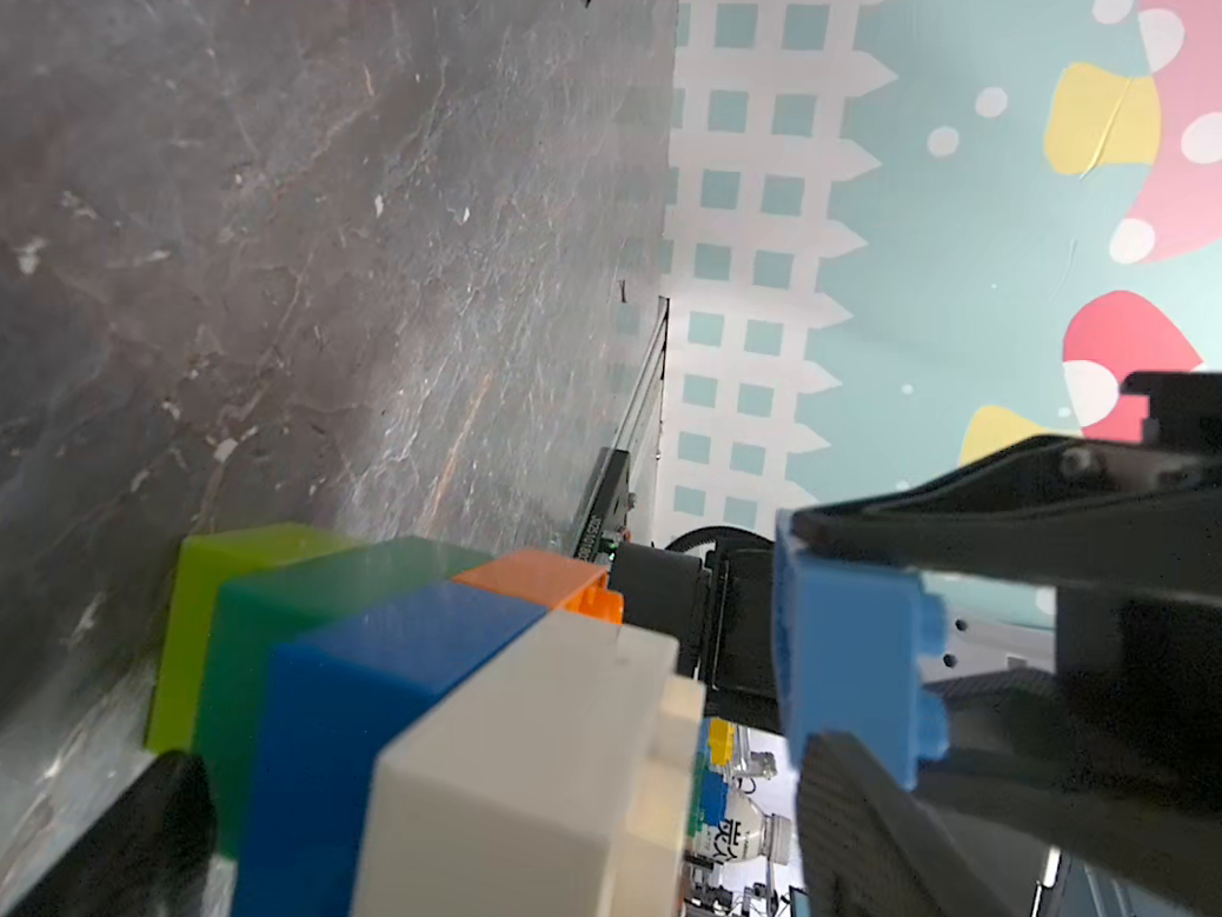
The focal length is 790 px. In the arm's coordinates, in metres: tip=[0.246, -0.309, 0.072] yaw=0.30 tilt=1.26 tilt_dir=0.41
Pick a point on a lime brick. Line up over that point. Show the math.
Lime brick: pixel (198, 631)
Where the gripper would land: (222, 715)
Error right in the image ≈ 0.013 m, ignoring height (the point only appears left of the landing spot because of the viewpoint)
Error up in the image ≈ -0.001 m
Image right, in the arm's axes = (cos(yaw), sin(yaw)) = (cos(0.30), sin(0.30)) = (0.955, 0.296)
Image up, in the arm's axes = (-sin(yaw), cos(yaw)) = (-0.296, 0.955)
Move = error right · image right + error up · image up = 0.013 · (0.955, 0.296) + (-0.001) · (-0.296, 0.955) = (0.013, 0.003) m
Target = tip + move = (0.246, -0.309) + (0.013, 0.003) = (0.259, -0.306) m
Length of the move = √(0.013² + 0.003²) = 0.013 m
Lined up before moving (within 0.02 m)? 0.013 < 0.02, so yes
